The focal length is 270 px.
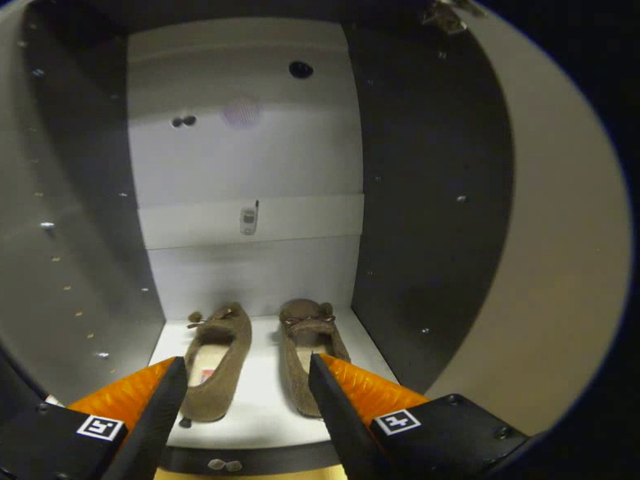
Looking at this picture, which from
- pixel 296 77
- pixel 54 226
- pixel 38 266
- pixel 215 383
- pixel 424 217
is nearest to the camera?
pixel 38 266

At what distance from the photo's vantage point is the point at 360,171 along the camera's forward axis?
40.9 cm

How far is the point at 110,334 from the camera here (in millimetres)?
207

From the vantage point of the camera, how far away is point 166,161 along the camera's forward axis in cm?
32.6

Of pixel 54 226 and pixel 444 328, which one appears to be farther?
pixel 444 328

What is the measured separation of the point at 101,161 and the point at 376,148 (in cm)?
35.6

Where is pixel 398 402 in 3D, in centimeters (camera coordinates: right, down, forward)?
(4.0, 7.6, 9.2)

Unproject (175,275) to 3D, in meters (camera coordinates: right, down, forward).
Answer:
(-0.232, 0.067, 0.388)

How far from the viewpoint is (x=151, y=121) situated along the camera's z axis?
0.980ft

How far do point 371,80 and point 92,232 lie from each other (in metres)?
0.412

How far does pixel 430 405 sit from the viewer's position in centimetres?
7.8

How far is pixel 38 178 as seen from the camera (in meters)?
0.116

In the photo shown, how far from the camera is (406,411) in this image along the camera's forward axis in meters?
0.076

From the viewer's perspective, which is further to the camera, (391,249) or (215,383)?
(391,249)

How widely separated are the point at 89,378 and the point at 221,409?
0.457 feet

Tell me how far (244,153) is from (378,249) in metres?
0.248

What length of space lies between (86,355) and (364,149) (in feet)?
1.528

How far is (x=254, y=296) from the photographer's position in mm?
442

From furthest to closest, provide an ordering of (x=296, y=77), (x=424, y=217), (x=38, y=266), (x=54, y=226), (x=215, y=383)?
(x=296, y=77) → (x=424, y=217) → (x=215, y=383) → (x=54, y=226) → (x=38, y=266)

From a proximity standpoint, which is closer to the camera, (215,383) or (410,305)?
(215,383)

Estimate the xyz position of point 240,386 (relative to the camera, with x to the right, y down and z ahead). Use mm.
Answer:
(-90, 217, 287)

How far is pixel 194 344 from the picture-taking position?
0.303 m

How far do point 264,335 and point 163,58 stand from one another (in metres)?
0.545
